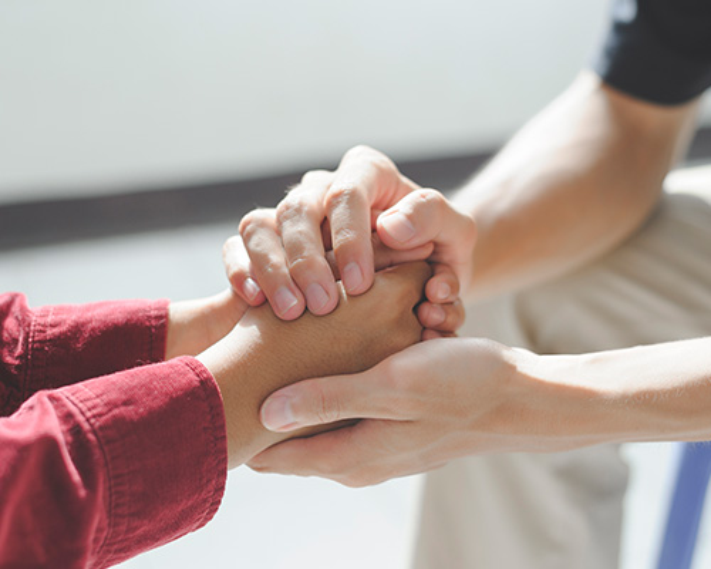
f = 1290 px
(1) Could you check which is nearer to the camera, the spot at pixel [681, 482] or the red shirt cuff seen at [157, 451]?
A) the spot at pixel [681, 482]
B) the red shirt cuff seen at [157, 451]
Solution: B
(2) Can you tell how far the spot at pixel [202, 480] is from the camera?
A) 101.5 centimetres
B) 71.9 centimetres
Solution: B
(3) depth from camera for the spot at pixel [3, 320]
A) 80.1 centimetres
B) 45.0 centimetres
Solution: A
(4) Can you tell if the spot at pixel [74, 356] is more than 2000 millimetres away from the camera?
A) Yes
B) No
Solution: B
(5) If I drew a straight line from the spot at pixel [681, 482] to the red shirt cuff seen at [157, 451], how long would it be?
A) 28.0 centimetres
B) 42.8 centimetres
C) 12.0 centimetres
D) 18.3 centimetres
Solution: B
